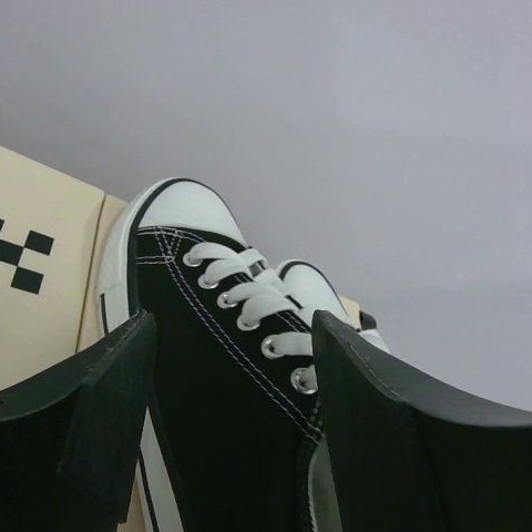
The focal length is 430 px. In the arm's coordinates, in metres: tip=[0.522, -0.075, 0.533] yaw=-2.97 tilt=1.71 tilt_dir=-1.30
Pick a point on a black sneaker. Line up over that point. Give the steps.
Black sneaker: at (232, 437)
Going straight down, the gripper lands at: (163, 387)
Error right in the image ≈ 0.022 m
Error up in the image ≈ -0.022 m
Image right, in the arm's axes = (cos(yaw), sin(yaw)) = (cos(-2.97), sin(-2.97)) = (-0.985, -0.171)
Image up, in the arm's axes = (-sin(yaw), cos(yaw)) = (0.171, -0.985)
Move = error right × image right + error up × image up = 0.022 × (-0.985, -0.171) + (-0.022) × (0.171, -0.985) = (-0.025, 0.018) m
Target = tip + move = (0.522, -0.075) + (-0.025, 0.018) = (0.497, -0.057) m
Length of the move = √((-0.025)² + 0.018²) = 0.031 m
Lined up already (within 0.02 m)? 0.031 ≥ 0.02, so no
